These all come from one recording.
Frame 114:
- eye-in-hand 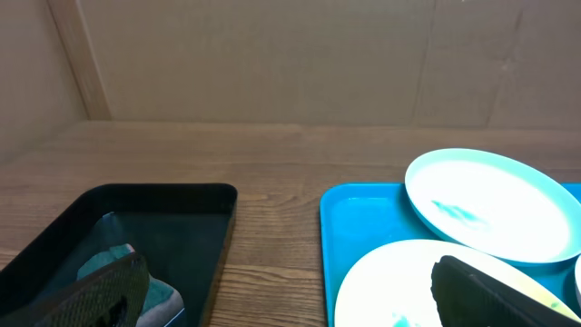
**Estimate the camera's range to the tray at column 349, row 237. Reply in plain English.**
The depth of the tray at column 349, row 237 is 13.0 in.

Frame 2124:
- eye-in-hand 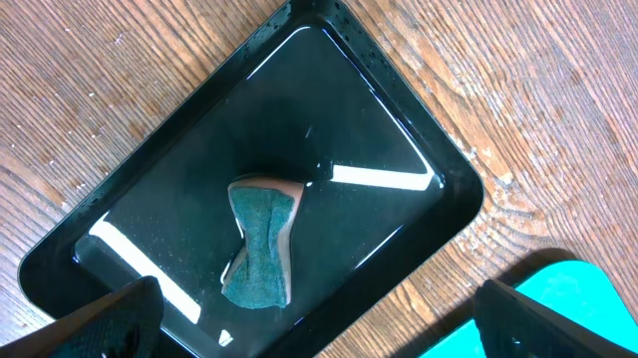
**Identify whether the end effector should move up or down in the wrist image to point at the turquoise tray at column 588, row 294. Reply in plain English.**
To be aimed dead at the turquoise tray at column 588, row 294, I should move in my camera view down.

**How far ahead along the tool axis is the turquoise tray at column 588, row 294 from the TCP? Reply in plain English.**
The along-axis distance from the fingertips to the turquoise tray at column 588, row 294 works out to 5.7 in.

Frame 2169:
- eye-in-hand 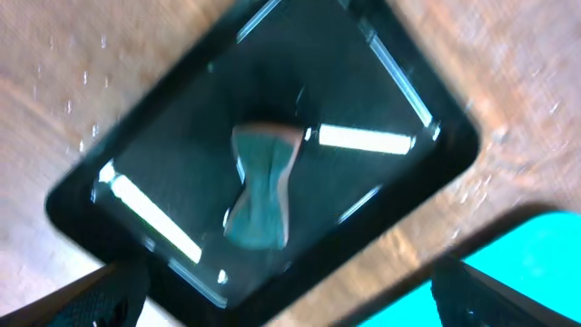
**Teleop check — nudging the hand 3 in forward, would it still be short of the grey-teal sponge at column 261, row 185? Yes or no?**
Yes

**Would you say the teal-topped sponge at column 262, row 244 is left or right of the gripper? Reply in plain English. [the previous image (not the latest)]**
Relative to the end effector, the teal-topped sponge at column 262, row 244 falls on the left.

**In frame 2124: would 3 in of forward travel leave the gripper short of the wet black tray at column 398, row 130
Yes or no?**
Yes

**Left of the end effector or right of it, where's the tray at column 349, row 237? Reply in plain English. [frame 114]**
Relative to my fingers, the tray at column 349, row 237 is on my right.

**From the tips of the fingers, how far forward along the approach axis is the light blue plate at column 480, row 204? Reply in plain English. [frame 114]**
The axial distance from the jaws to the light blue plate at column 480, row 204 is 9.1 in.

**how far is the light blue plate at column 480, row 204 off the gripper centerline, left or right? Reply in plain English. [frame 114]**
Taken left-right from the claw, the light blue plate at column 480, row 204 is located 9.2 in right.

